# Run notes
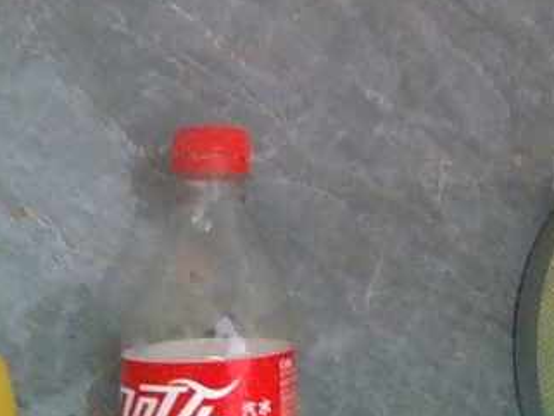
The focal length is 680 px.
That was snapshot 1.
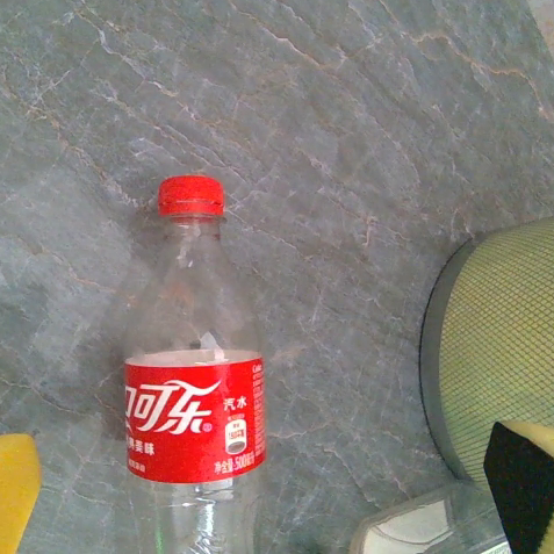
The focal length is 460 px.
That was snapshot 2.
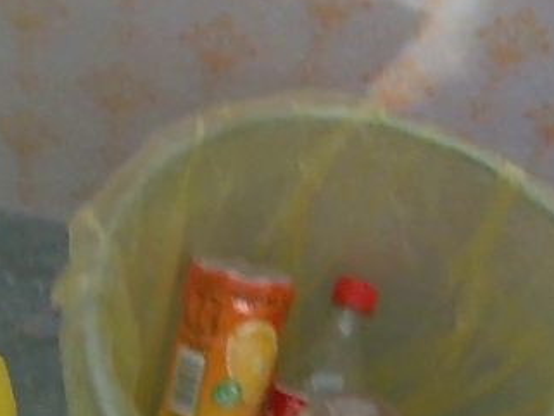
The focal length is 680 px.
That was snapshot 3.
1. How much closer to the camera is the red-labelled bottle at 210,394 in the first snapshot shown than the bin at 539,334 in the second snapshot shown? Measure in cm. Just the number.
3.4
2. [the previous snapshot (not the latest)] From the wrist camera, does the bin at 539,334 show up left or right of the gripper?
right
